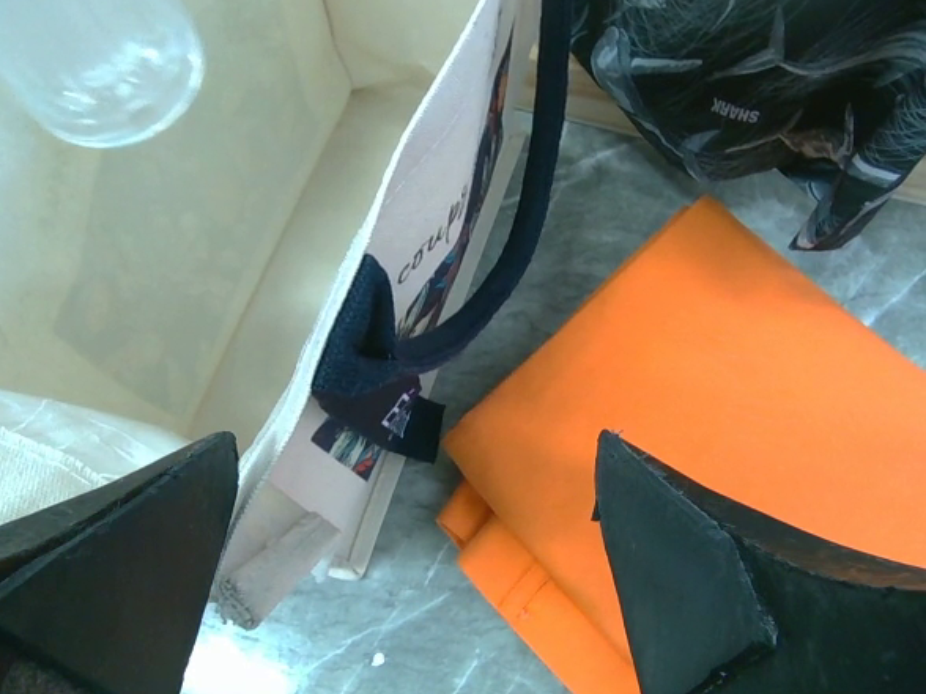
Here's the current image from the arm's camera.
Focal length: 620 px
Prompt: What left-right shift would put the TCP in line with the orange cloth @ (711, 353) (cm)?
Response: Right 17.0 centimeters.

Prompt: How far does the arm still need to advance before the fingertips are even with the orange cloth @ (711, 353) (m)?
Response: 0.167 meters.

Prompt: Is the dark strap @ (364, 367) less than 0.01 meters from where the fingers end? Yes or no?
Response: No.

